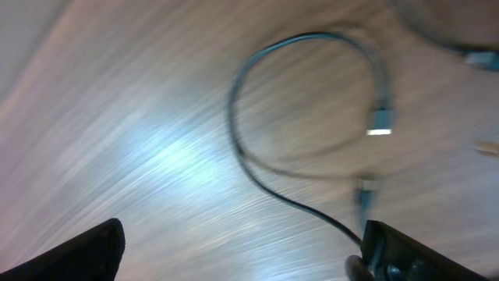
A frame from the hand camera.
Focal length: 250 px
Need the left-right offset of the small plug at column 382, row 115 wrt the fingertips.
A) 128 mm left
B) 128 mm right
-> B
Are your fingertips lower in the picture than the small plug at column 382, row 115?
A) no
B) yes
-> B
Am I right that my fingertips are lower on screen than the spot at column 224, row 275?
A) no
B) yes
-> A
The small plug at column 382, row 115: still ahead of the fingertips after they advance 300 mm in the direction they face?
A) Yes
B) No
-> B
